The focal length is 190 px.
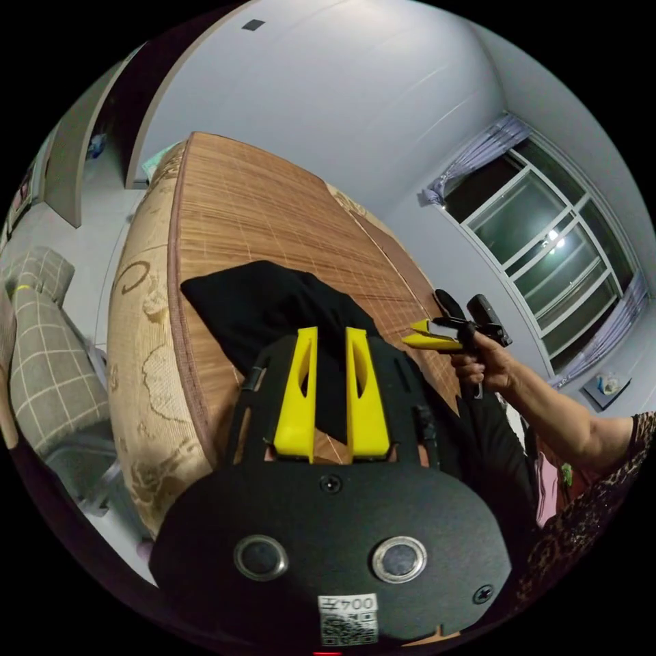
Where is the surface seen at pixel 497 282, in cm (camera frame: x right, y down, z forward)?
(213.3, -64.7, 184.7)

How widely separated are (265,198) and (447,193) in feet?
10.176

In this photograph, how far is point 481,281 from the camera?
6.489ft

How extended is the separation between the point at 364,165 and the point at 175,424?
2.646m

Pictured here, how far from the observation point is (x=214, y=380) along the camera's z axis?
17.4 centimetres

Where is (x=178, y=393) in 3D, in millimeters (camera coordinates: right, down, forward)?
(-143, 56, 144)

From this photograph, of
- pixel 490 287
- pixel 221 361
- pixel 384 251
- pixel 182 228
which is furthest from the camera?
pixel 490 287

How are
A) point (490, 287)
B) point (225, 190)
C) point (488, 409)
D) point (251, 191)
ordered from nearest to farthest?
point (225, 190) → point (251, 191) → point (488, 409) → point (490, 287)

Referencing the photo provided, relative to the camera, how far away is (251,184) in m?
0.473

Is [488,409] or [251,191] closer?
[251,191]

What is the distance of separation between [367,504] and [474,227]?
10.572 feet

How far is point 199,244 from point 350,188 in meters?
2.448

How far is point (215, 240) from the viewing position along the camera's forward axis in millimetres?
267

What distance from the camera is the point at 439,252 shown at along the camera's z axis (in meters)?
2.279

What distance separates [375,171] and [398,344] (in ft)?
8.102

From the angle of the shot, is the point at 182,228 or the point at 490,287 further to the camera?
the point at 490,287

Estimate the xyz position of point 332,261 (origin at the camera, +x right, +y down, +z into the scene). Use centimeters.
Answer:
(0.8, -19.5, 50.1)

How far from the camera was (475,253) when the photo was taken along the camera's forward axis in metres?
1.979

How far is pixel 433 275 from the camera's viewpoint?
7.746ft

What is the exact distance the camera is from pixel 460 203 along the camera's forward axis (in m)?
2.031

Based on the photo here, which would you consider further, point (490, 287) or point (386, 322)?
point (490, 287)

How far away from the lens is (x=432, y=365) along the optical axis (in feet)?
1.928

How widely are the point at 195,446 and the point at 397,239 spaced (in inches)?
84.03
